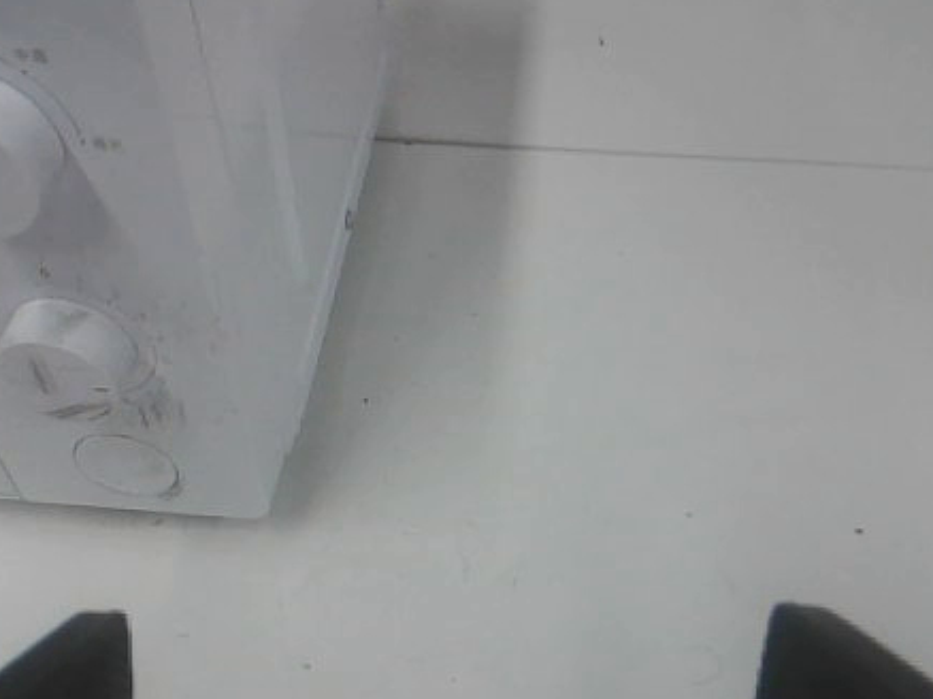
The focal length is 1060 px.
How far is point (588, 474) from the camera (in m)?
0.424
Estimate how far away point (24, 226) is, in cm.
26.5
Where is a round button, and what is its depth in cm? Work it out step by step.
Location: (126, 465)
Opposite edges: (74, 452), (177, 478)
Apparent size = √((177 − 74)² + (478 − 452)²) = 106 px
Physical size ≈ 3.6 cm
Depth = focal length × physical size / apparent size = 1060 × 3.6 / 106 = 36.0 cm
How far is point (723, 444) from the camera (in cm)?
43.3
